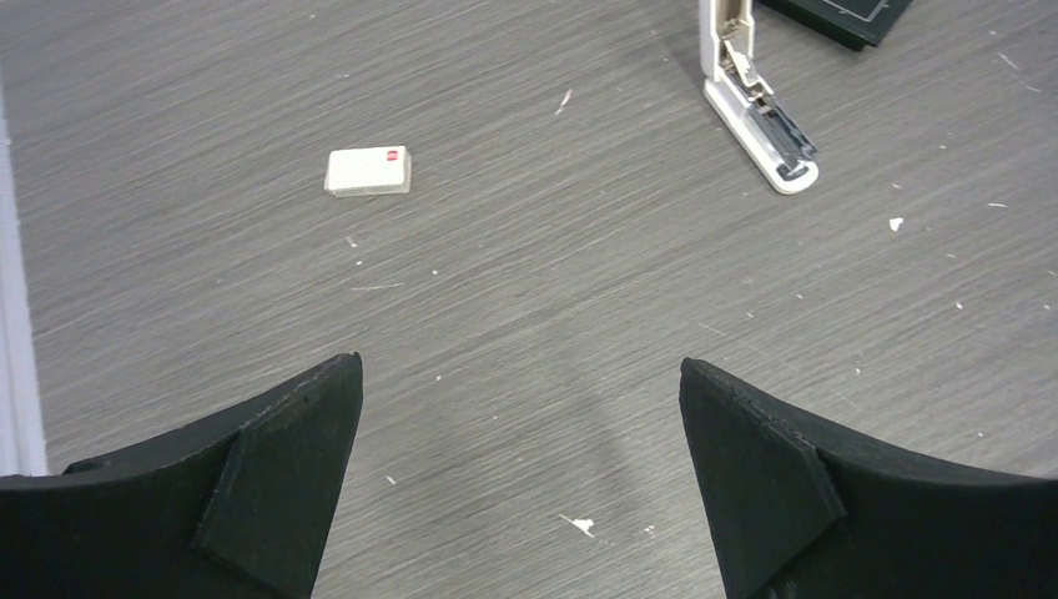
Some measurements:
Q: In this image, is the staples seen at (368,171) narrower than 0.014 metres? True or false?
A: False
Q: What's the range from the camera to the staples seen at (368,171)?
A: Approx. 380 millimetres
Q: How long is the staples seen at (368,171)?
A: Approx. 61 millimetres
